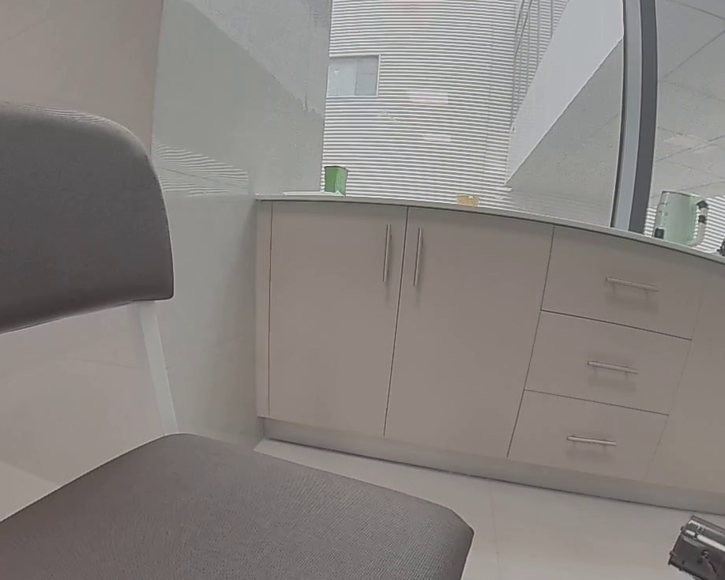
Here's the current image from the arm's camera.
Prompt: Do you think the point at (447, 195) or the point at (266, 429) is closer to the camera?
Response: the point at (266, 429)

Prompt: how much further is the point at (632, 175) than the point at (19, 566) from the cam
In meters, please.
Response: 1.17 m

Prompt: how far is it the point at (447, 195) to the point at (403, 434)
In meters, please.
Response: 0.95 m

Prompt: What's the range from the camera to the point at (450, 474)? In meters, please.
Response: 1.19 m

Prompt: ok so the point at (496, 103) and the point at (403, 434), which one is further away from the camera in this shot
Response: the point at (496, 103)

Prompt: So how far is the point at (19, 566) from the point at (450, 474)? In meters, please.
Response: 1.20 m

